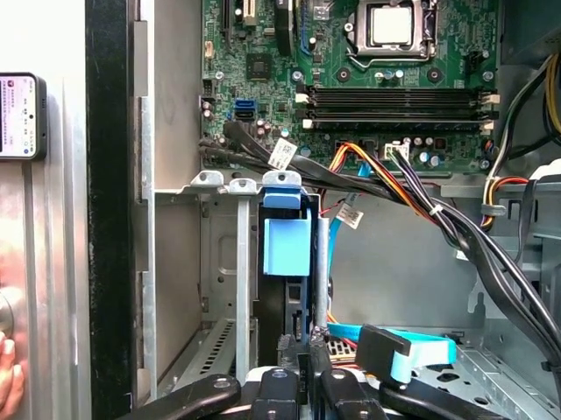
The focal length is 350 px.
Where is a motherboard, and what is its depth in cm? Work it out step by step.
Position in the image: (379, 74)
Edges: (202, 87), (494, 87)
Size in pixels = 494 − 202 = 292 px
True size ≈ 24.1 cm
Depth = focal length × true size ÷ size in pixels = 350 × 24.1 ÷ 292 = 28.9 cm
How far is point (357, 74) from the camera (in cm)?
28.8
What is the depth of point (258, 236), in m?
0.16
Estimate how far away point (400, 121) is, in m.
0.27
